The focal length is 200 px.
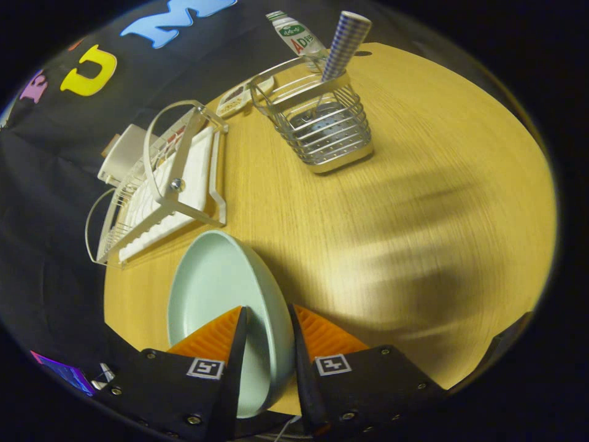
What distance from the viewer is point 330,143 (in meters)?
0.163

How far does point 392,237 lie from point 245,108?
381 millimetres

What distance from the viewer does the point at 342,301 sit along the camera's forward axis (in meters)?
0.141

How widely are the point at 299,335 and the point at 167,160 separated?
0.473 meters

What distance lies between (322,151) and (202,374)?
193 millimetres

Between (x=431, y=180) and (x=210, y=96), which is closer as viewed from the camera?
(x=431, y=180)

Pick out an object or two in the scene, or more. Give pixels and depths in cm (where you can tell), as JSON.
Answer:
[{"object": "checked-handled spoon", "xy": [343, 42]}, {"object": "wooden worktop", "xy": [420, 185], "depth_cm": 14.2}]

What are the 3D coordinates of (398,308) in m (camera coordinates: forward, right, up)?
(0.117, 0.077, -0.069)

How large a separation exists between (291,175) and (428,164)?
0.145 meters

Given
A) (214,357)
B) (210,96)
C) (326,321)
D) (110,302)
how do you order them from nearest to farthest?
(214,357), (326,321), (110,302), (210,96)

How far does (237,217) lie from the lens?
0.233m

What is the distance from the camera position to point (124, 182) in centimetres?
39.1

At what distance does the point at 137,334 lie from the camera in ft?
0.809

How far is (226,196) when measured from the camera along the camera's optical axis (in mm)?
260

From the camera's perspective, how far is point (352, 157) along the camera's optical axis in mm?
172

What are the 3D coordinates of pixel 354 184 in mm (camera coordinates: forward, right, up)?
(174, 55, 38)

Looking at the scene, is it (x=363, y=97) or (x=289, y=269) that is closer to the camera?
(x=289, y=269)

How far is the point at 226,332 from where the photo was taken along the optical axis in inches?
3.68
